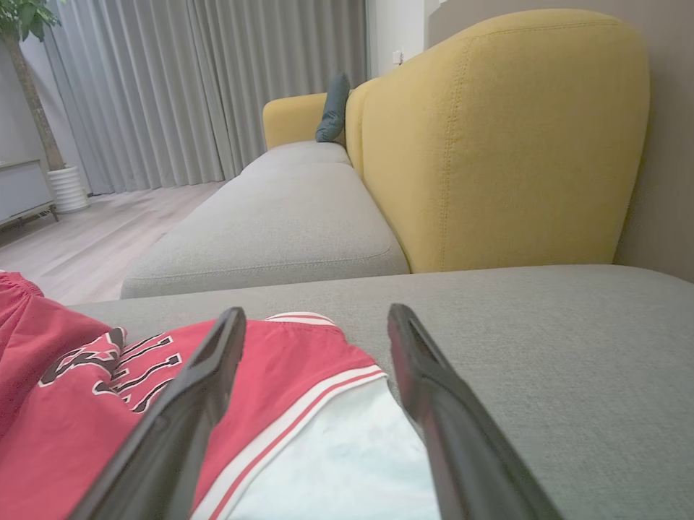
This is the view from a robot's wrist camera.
point x=114, y=197 camera distance: 342.4 cm
range point x=316, y=206 to point x=540, y=335: 63.2 cm
point x=60, y=67 or point x=389, y=445 farther away: point x=60, y=67
point x=540, y=335 distance from viewpoint: 32.2 cm
d_depth(point x=316, y=206, point x=380, y=483): 68.3 cm
